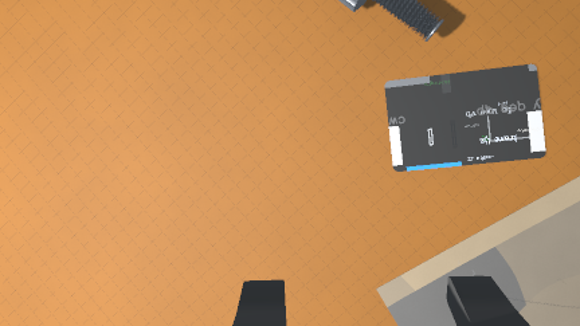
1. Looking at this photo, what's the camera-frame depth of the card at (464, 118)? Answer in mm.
424 mm
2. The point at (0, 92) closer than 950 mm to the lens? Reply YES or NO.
YES
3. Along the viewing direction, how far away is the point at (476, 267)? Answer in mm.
426 mm
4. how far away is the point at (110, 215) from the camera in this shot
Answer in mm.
452 mm
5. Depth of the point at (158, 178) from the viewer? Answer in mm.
448 mm
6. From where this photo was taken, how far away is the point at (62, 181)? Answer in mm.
455 mm
